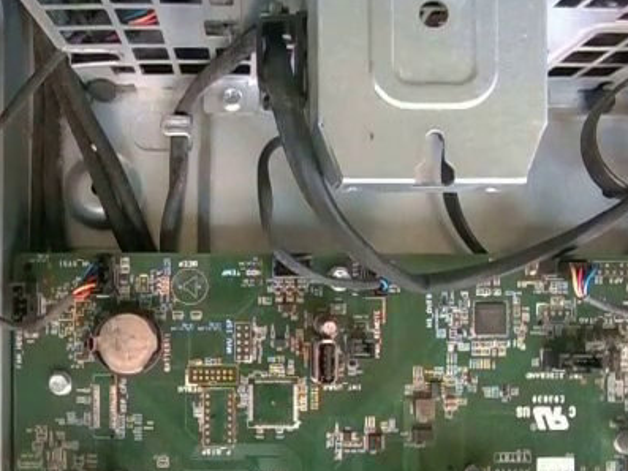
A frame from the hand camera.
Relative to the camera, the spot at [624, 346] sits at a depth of 22.3 centimeters.
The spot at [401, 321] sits 21.5 centimeters from the camera.
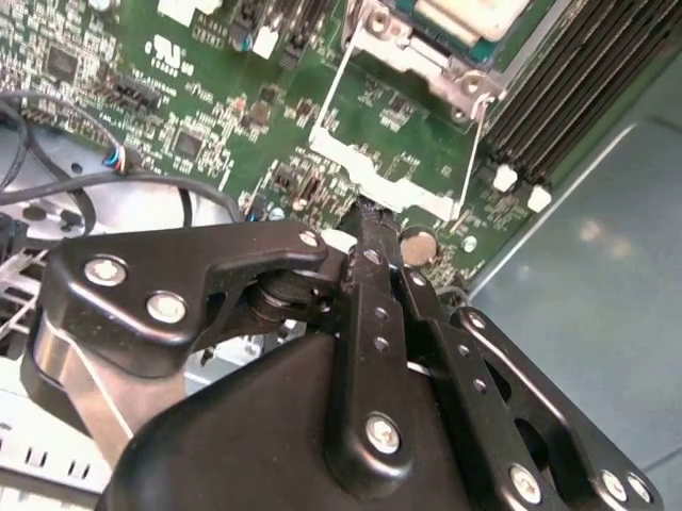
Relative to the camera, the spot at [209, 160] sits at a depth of 19.9 centimeters.
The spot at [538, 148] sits 19.0 centimeters from the camera.
